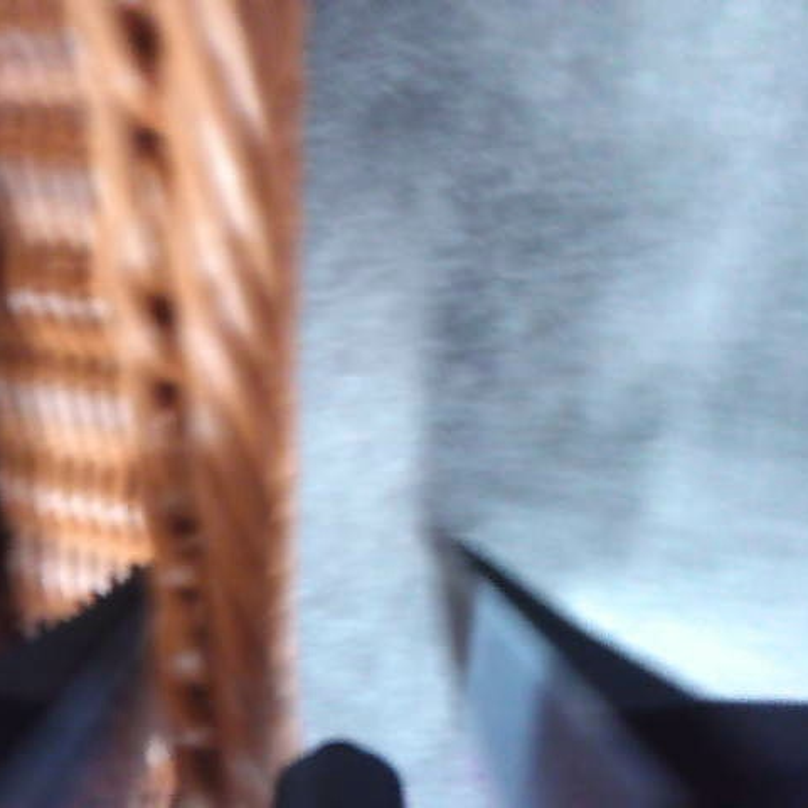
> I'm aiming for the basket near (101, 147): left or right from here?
left
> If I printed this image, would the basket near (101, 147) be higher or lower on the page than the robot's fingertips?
higher
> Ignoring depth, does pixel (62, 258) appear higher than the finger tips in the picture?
yes
